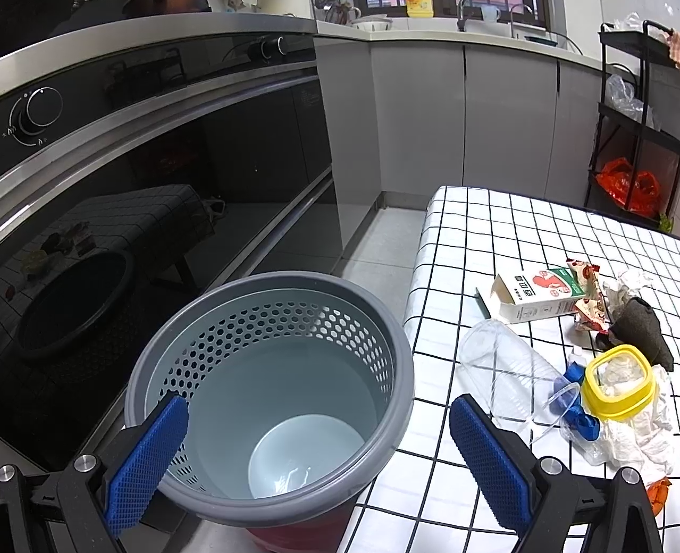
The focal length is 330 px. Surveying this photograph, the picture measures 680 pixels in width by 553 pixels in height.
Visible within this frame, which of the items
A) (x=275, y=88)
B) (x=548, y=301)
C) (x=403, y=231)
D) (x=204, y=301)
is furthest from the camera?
(x=403, y=231)

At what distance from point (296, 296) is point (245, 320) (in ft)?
0.240

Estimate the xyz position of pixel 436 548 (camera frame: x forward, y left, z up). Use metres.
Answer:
(0.151, -0.068, -0.174)

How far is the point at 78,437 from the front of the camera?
0.261 m

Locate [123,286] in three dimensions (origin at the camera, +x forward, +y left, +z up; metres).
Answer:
(0.332, 0.260, -0.007)

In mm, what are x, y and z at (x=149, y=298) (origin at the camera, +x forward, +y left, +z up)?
(372, 247, -24)

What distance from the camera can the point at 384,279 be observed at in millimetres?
1056

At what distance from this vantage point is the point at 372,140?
1.185 metres

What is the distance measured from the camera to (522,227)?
0.447m

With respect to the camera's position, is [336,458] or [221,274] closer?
[336,458]

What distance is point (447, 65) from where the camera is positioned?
969mm

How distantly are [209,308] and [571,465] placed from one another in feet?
1.296

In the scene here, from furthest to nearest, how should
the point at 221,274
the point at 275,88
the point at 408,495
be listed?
the point at 275,88, the point at 221,274, the point at 408,495

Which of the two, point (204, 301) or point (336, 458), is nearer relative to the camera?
point (204, 301)

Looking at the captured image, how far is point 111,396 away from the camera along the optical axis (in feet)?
1.039

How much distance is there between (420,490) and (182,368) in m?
0.280

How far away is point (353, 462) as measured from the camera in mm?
186

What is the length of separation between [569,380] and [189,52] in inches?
22.93

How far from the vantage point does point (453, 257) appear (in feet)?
1.302

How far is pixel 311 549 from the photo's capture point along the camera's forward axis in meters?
0.348

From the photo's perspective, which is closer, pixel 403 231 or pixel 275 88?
pixel 275 88

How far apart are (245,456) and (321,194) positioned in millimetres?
639

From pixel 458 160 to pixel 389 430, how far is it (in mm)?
1223
